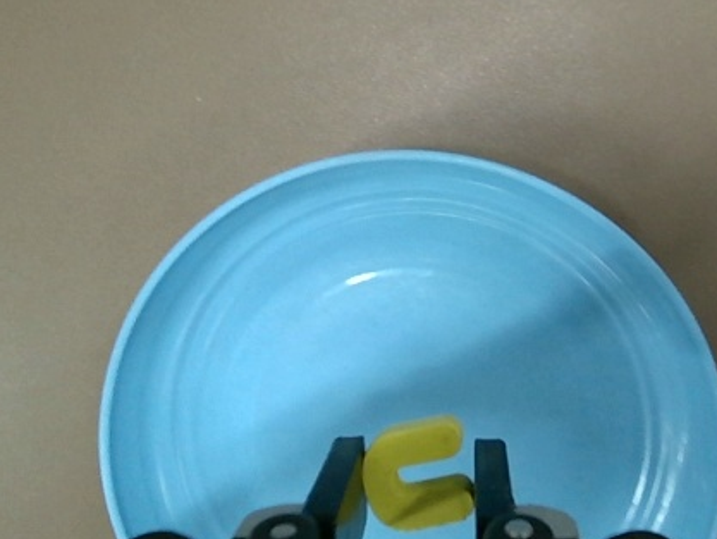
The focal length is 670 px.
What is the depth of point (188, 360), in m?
0.219
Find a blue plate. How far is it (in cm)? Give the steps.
Pixel: (368, 293)
Edges: (115, 347), (710, 359)
Size in the image = √((710 - 115)² + (359 - 347)²) = 595 px
Actual size ≈ 18.0 cm
Distance = focal length · actual size / size in the image = 670 · 18.0 / 595 = 20.3 cm
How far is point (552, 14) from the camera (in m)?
0.207
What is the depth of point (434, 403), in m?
0.221
